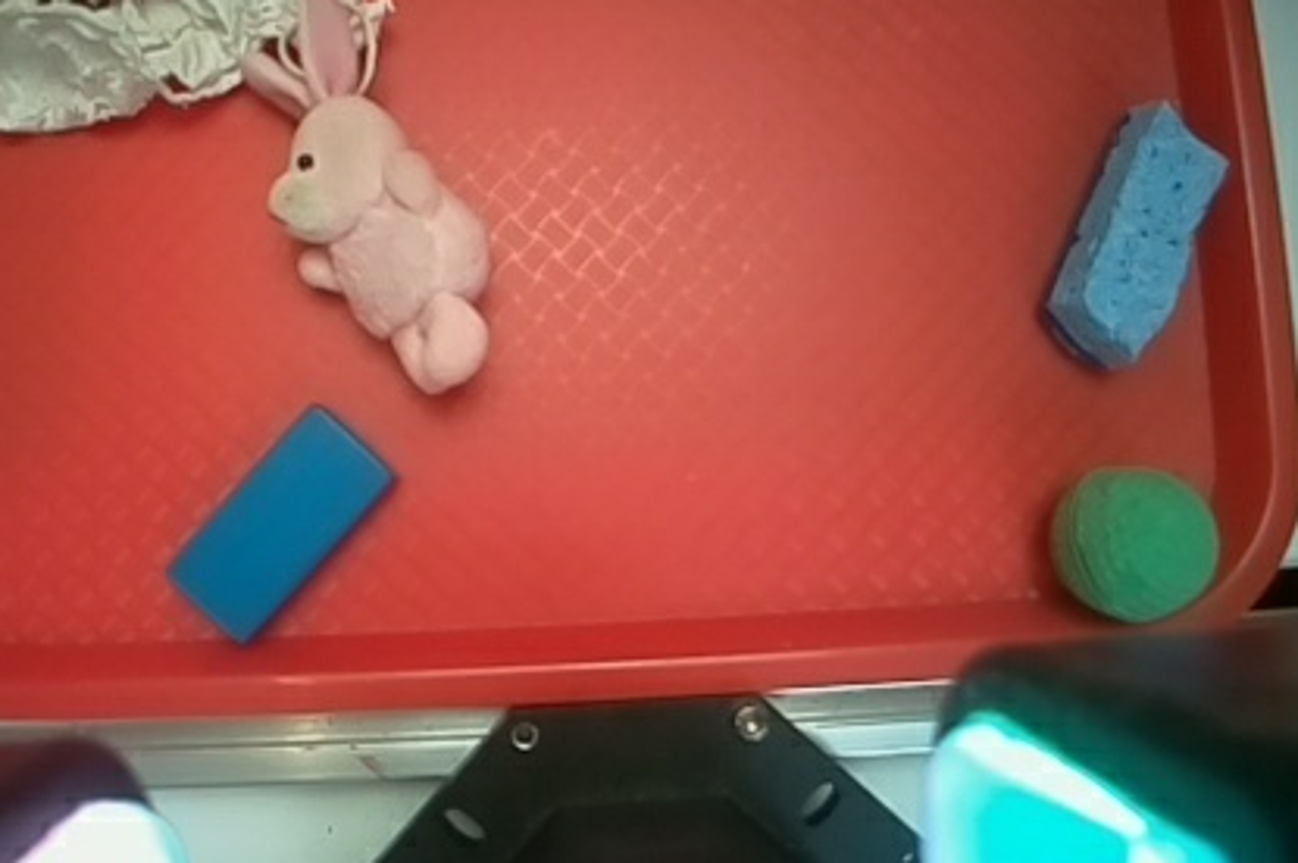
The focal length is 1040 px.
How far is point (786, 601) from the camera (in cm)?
29.5
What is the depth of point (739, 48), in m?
0.30
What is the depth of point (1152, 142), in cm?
29.1
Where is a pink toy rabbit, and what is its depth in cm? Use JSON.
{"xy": [376, 220], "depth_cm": 27.1}
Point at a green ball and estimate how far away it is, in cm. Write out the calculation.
Location: (1136, 542)
Opposite edges: (1055, 545), (1221, 545)
Size in pixels = 1221 - 1055 = 166 px
Real size ≈ 4.3 cm
Depth = focal length · real size / size in pixels = 1040 · 4.3 / 166 = 26.9 cm
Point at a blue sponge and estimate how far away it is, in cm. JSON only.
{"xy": [1136, 232], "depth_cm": 28.9}
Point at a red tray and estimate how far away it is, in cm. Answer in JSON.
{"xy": [805, 580], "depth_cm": 29.5}
